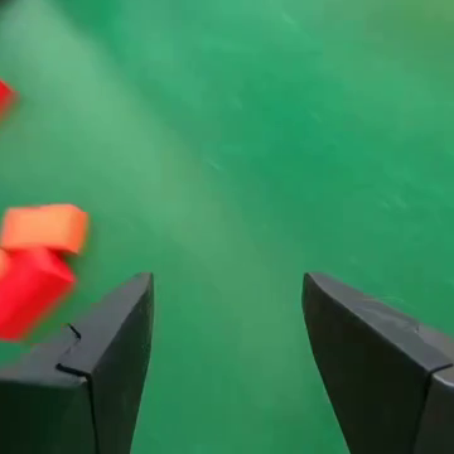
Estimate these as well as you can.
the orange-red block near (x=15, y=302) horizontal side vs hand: Left
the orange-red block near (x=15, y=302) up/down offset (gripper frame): 7.9 cm down
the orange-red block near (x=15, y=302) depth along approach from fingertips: 12.5 cm
